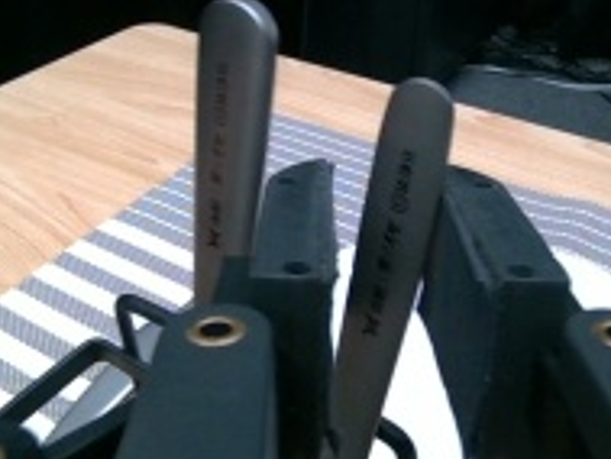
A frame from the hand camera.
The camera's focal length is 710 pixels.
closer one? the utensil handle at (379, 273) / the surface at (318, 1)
The utensil handle at (379, 273)
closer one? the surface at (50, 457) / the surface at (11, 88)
The surface at (50, 457)
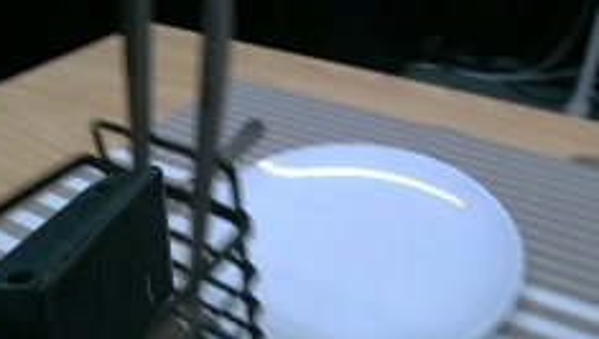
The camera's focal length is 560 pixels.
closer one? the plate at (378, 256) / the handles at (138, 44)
The handles
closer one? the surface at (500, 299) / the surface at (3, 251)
The surface at (500, 299)
